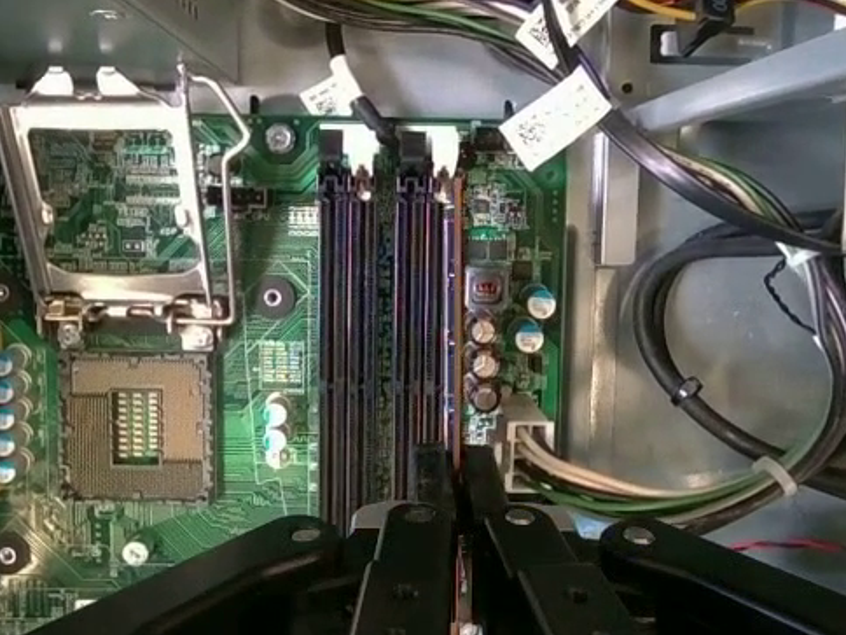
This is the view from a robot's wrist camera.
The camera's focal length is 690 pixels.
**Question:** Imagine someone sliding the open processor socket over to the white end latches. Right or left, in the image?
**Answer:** Right

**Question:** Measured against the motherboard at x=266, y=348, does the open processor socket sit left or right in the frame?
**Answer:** Left

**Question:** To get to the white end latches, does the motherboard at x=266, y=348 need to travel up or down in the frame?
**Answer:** Up

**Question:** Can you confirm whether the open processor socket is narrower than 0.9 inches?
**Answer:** No

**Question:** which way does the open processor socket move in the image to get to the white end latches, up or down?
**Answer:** Up

